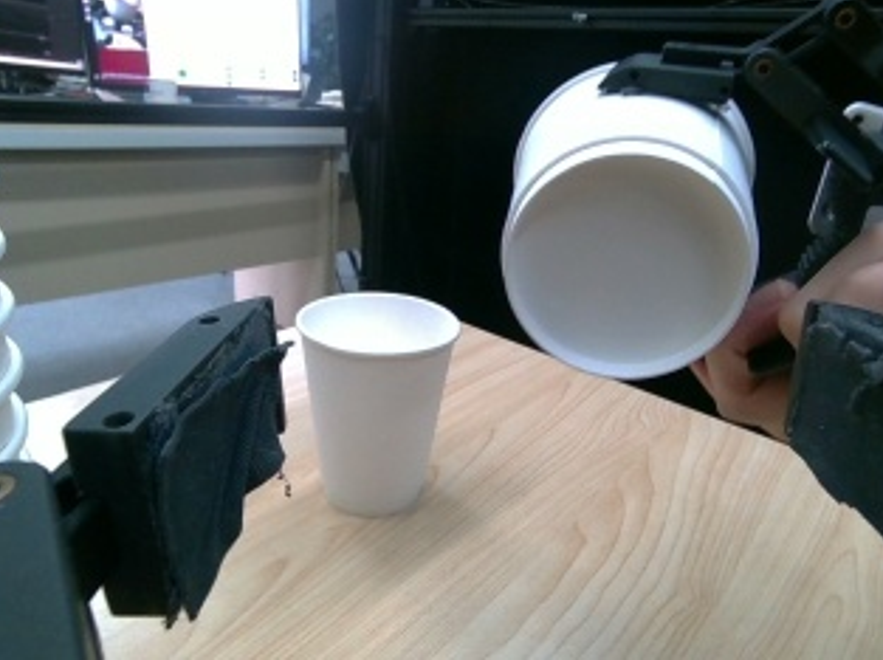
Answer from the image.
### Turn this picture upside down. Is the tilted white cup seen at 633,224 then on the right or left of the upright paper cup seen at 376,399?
left

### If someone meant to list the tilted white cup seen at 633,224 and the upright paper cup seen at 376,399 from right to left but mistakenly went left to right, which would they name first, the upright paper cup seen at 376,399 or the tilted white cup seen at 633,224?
the upright paper cup

